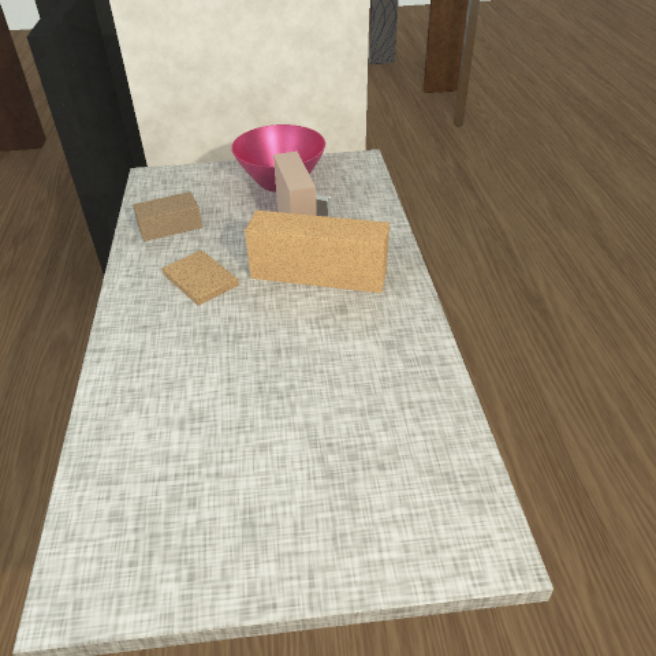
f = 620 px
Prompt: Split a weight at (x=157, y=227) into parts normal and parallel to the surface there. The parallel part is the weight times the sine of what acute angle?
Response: ~90°

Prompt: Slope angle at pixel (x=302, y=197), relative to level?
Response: ~90°

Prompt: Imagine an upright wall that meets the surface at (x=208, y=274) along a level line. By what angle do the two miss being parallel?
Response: ~90°

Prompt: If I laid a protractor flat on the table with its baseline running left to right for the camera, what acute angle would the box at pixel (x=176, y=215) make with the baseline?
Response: ~23°

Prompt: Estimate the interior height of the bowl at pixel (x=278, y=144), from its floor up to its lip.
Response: ~7 cm

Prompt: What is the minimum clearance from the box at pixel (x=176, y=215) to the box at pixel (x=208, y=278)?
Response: ~9 cm

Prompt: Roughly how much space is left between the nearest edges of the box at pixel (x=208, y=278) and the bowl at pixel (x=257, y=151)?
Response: ~20 cm

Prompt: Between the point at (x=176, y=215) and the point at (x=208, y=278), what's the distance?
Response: ~17 cm

